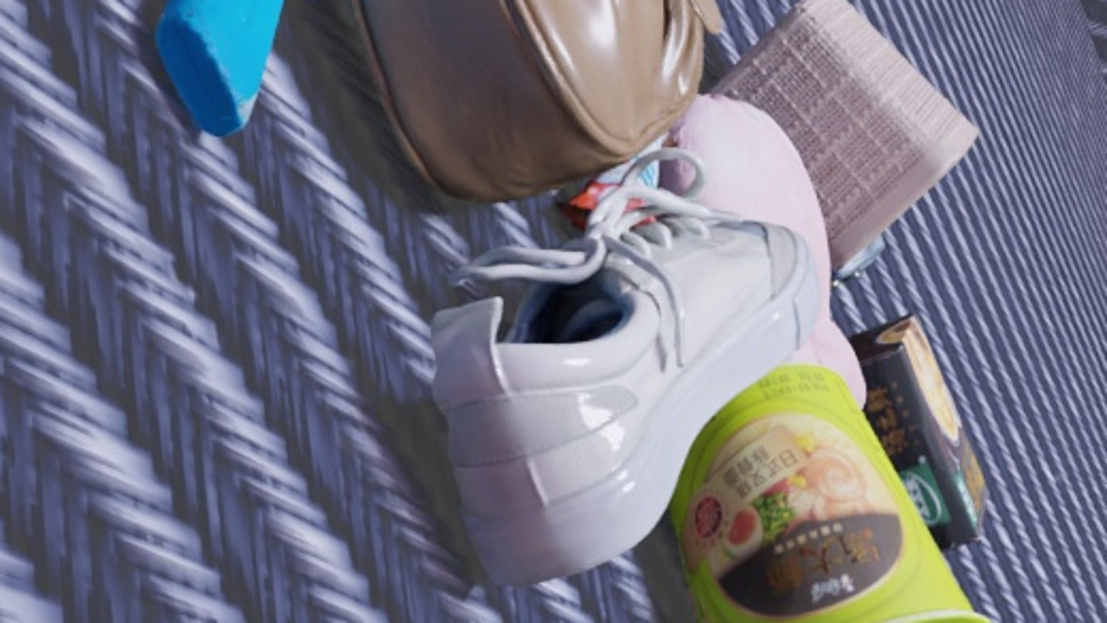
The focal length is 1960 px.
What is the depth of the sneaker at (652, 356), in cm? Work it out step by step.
Edge pixels: (779, 226), (489, 580)
Real span across the view ~ 15.5 cm
Span in the image = sqrt((779 - 489)**2 + (580 - 226)**2) = 458 px
Distance from the camera = focal length * real span / span in the image = 1960 * 15.5 / 458 = 66.3 cm
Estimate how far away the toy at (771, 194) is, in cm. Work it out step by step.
Edge pixels: (690, 107), (865, 395)
Real span across the view ~ 15.4 cm
Span in the image = sqrt((865 - 690)**2 + (395 - 107)**2) = 337 px
Distance from the camera = focal length * real span / span in the image = 1960 * 15.4 / 337 = 89.6 cm
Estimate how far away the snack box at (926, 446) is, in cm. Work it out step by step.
Edge pixels: (877, 327), (969, 543)
Real span across the view ~ 12.6 cm
Span in the image = sqrt((969 - 877)**2 + (543 - 327)**2) = 235 px
Distance from the camera = focal length * real span / span in the image = 1960 * 12.6 / 235 = 105.1 cm
